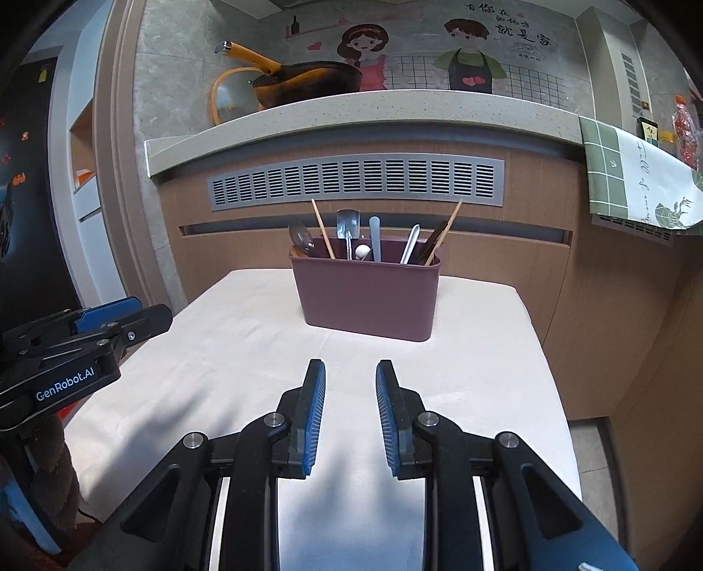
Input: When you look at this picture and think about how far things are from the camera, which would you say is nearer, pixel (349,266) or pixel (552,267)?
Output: Pixel (349,266) is nearer the lens.
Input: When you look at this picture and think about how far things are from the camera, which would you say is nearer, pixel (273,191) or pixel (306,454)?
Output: Pixel (306,454) is nearer the lens.
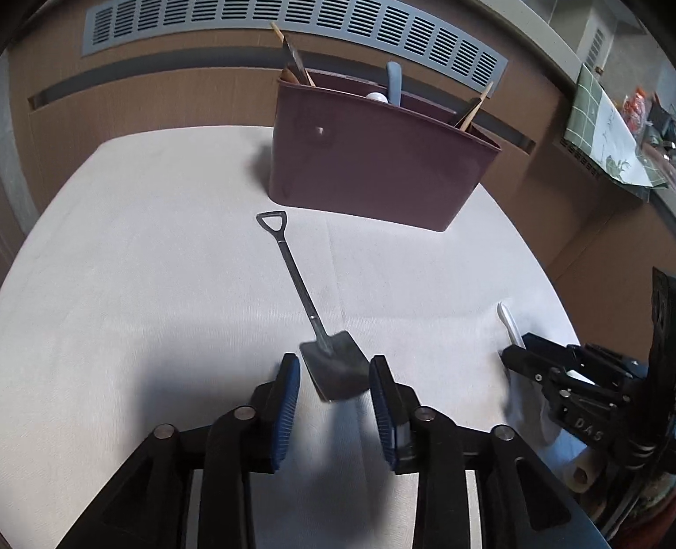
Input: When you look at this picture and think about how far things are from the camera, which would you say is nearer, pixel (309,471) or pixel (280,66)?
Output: Pixel (309,471) is nearer the lens.
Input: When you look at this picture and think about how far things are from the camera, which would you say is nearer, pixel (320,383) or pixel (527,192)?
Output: Pixel (320,383) is nearer the lens.
